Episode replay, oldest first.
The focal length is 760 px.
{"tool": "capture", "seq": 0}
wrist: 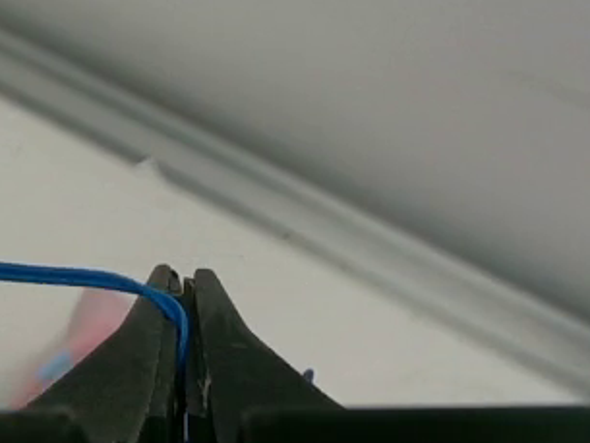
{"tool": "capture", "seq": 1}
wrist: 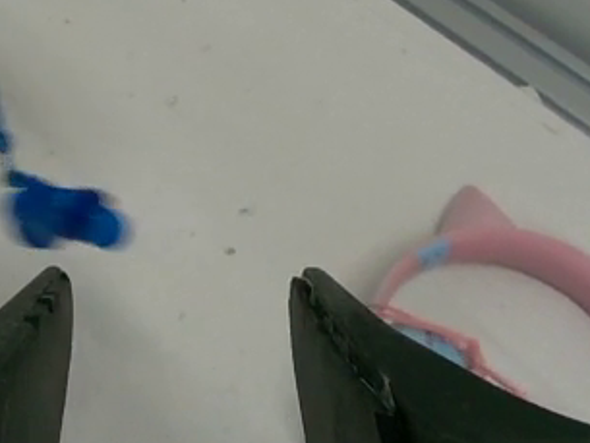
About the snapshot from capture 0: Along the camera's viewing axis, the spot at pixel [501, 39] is 40 cm out.
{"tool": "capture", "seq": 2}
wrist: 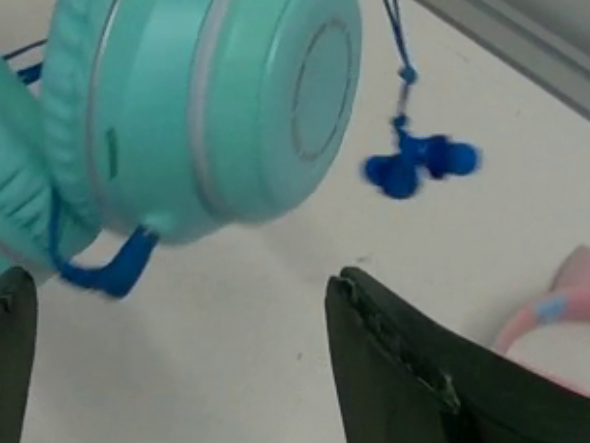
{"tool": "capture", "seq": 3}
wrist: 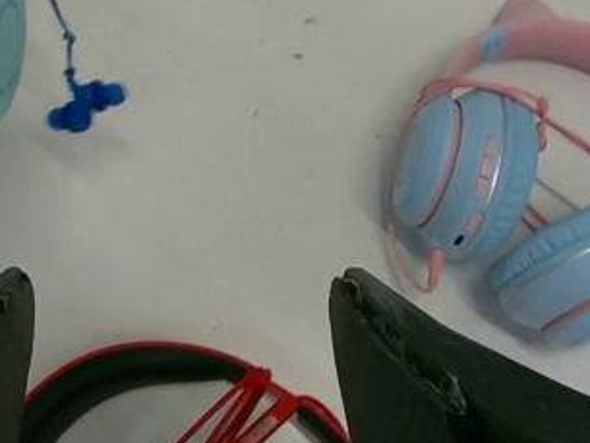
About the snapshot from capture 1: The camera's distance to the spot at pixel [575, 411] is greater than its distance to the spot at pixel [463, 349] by 6 cm.
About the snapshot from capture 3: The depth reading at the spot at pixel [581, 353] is 42 cm.
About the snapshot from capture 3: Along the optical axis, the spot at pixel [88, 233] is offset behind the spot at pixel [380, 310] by 30 cm.
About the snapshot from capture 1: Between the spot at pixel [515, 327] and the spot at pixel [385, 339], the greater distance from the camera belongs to the spot at pixel [515, 327].
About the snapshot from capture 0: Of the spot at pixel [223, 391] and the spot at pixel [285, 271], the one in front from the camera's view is the spot at pixel [223, 391].
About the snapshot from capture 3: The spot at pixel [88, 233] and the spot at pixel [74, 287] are 3 cm apart.
